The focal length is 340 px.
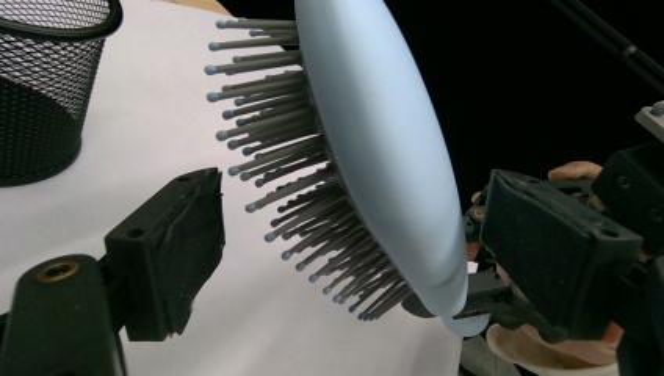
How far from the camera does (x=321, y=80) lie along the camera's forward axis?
0.079 m

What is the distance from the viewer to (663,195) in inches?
5.44

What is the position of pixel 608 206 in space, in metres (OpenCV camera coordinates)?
(0.133, 0.009, 0.163)

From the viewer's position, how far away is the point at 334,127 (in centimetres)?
8.2

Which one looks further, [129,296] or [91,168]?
[91,168]

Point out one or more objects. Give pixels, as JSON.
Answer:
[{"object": "grey bristles", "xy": [306, 195]}]

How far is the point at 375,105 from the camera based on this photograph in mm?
77

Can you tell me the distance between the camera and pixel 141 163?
0.784 ft

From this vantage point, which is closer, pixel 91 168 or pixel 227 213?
pixel 91 168

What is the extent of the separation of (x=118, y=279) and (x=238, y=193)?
209 mm

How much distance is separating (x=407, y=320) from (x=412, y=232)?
0.246 m

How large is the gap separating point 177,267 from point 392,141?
5.9 cm

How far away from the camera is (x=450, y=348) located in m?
0.311

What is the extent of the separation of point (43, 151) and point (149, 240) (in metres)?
0.160

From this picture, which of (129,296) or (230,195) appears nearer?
(129,296)

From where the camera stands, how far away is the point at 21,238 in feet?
0.548

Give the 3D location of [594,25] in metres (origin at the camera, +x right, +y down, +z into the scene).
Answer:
(0.655, -0.406, 0.842)

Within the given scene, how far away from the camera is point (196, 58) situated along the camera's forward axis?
37.2 centimetres
